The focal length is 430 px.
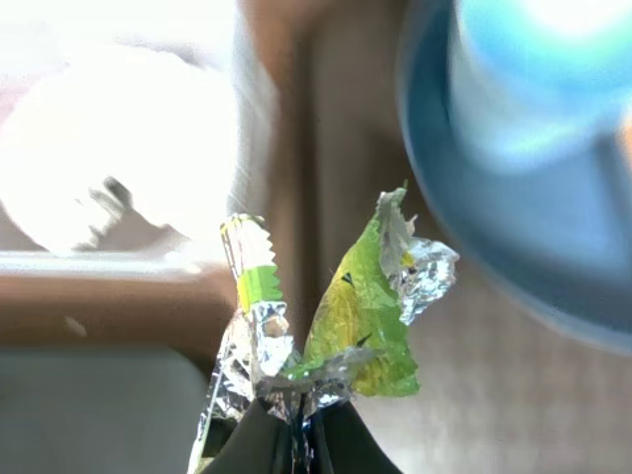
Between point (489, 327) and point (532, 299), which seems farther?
point (489, 327)

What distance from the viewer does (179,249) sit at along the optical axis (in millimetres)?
238

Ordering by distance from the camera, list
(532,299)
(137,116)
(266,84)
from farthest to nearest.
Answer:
1. (266,84)
2. (137,116)
3. (532,299)

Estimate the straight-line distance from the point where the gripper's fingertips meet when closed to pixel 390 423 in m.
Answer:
0.136

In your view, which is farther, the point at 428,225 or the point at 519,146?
the point at 428,225

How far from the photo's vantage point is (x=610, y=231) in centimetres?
20.9

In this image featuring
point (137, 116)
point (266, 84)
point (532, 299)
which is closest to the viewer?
point (532, 299)

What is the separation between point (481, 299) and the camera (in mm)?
214

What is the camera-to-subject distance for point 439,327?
0.704 ft

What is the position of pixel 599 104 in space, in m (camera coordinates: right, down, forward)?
(0.088, -0.041, 0.137)

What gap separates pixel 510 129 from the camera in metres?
0.172

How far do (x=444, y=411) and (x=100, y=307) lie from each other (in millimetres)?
193

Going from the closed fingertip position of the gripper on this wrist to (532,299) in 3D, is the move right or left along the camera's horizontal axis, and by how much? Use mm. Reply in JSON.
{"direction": "right", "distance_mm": 92}

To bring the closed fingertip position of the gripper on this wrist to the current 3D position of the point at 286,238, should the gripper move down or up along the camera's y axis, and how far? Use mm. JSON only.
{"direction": "up", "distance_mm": 33}

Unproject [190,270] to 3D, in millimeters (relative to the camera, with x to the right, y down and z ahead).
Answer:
(-70, 19, 235)

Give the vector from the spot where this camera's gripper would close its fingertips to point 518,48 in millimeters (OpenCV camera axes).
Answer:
(73, -97, 50)

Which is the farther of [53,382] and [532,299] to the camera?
[53,382]

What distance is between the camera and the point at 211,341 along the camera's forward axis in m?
0.228

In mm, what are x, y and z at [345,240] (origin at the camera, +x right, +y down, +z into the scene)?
(15, 2, 227)

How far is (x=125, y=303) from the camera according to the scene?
9.34 inches

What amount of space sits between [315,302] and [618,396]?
0.480ft

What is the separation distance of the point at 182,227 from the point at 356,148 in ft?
0.336

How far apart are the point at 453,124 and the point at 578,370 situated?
5.11 inches

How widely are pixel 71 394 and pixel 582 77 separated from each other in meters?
0.278

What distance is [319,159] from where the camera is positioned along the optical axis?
0.772 feet

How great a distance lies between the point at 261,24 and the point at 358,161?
0.105 metres

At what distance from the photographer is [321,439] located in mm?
64
